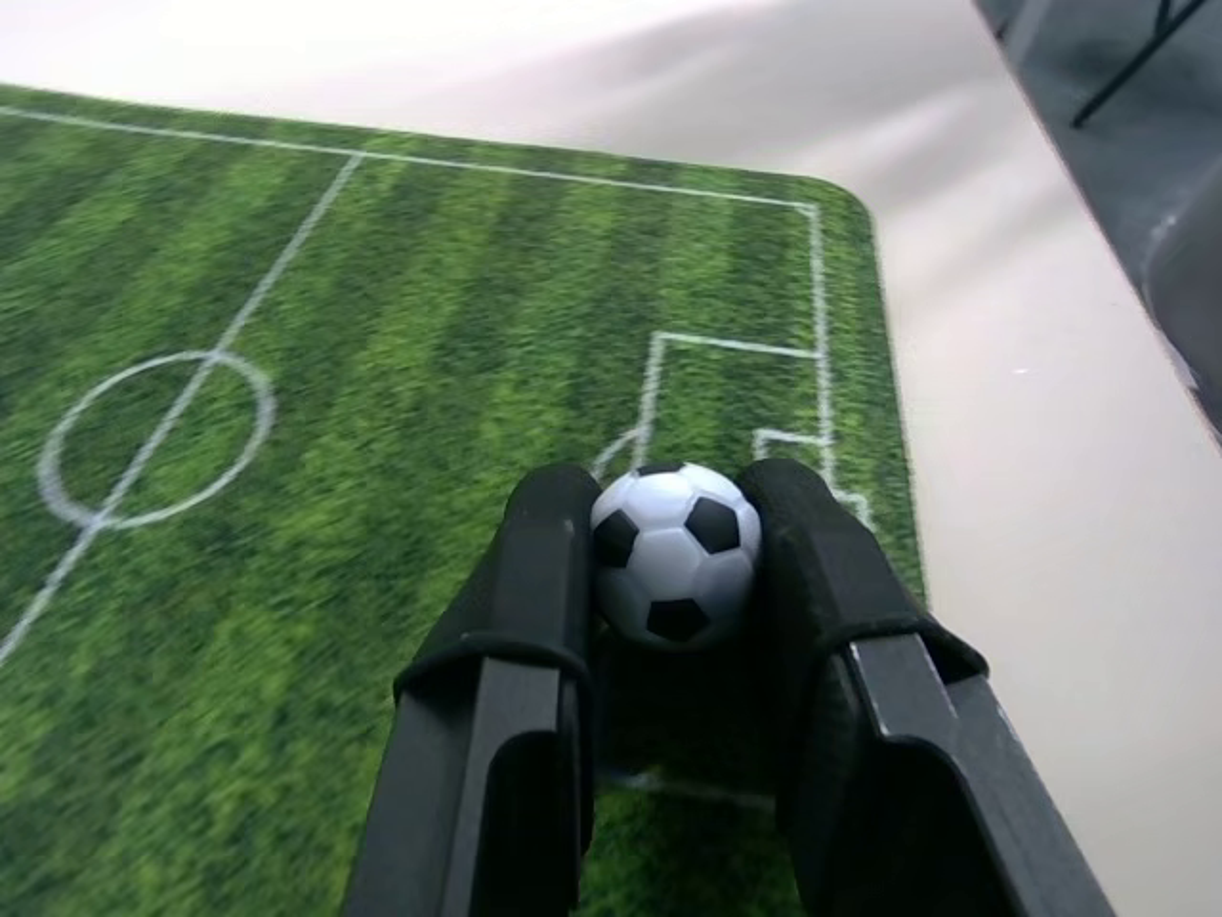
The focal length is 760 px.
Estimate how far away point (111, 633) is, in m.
0.103
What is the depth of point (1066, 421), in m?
0.133
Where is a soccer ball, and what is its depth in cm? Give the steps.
Position in the image: (671, 549)
Edges: (673, 469), (684, 648)
Size in pixels = √((684 - 673)² + (648 - 469)²) = 179 px
True size ≈ 2.0 cm
Depth = focal length · true size / size in pixels = 760 · 2.0 / 179 = 8.5 cm
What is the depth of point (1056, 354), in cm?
14.4
